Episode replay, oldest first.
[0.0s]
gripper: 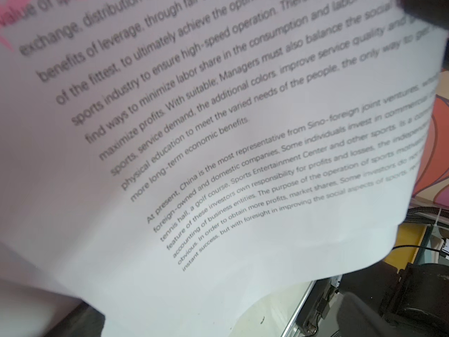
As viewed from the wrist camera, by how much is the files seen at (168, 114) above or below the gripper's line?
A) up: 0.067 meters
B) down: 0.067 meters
A
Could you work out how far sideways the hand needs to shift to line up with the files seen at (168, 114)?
left: 0.017 meters
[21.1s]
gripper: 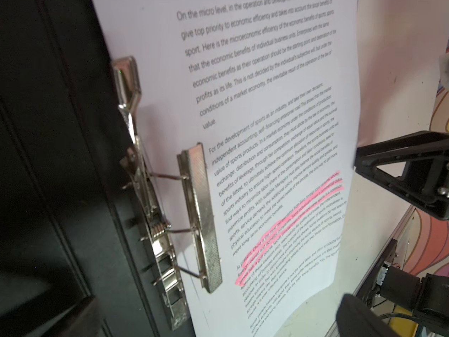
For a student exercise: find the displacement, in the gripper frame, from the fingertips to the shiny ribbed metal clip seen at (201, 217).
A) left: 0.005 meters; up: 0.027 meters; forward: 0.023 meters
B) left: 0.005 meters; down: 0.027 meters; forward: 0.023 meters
A
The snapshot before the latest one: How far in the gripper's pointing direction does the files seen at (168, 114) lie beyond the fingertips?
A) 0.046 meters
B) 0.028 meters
B
